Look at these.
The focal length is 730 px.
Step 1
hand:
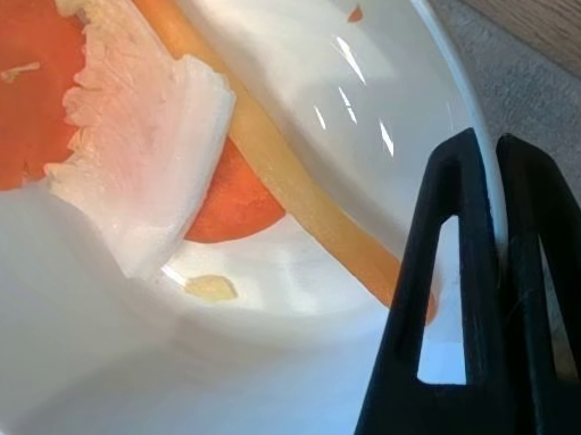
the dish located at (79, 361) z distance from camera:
6.6 inches
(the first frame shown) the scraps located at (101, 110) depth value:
6.4 inches
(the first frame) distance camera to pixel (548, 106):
28.3 inches
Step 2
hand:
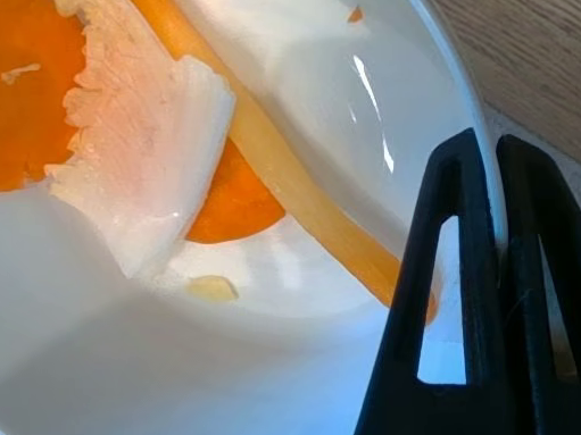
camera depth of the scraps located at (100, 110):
6.4 inches
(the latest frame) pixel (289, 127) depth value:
6.1 inches
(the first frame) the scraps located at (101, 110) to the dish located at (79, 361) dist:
2.1 inches
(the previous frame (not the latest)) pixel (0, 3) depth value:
5.7 inches
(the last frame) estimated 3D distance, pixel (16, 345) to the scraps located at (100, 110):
2.0 inches
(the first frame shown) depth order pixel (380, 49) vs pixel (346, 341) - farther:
pixel (346, 341)
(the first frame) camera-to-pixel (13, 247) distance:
6.6 inches
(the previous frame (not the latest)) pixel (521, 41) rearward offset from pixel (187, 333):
21.0 inches
